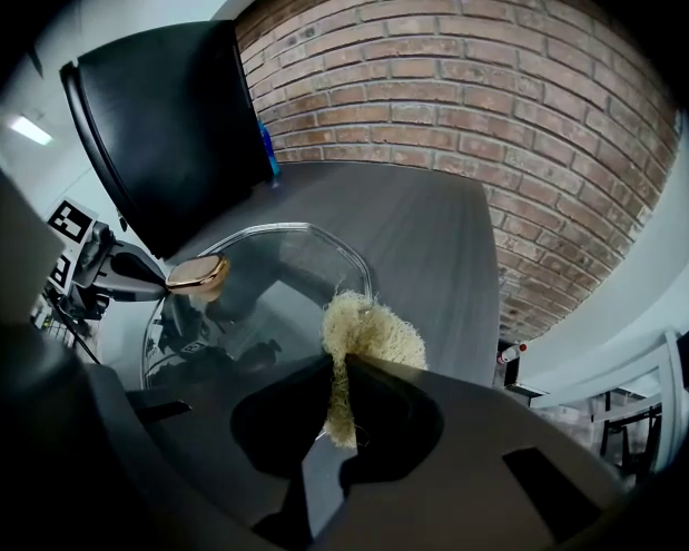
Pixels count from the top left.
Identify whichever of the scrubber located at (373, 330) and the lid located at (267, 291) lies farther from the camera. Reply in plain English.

Of the two, the scrubber located at (373, 330) and the lid located at (267, 291), the farther is the lid.

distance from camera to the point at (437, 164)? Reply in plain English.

Measured from the camera, the point at (437, 164) is 36.8 cm away.

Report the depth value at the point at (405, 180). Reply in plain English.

The camera sees the point at (405, 180) at a depth of 34.5 cm.

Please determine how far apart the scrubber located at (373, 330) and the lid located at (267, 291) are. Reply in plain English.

The Euclidean distance from the scrubber located at (373, 330) to the lid located at (267, 291) measures 13.6 cm.

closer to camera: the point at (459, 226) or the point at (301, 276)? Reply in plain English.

From the camera's viewpoint, the closer of the point at (459, 226) and the point at (301, 276) is the point at (301, 276).

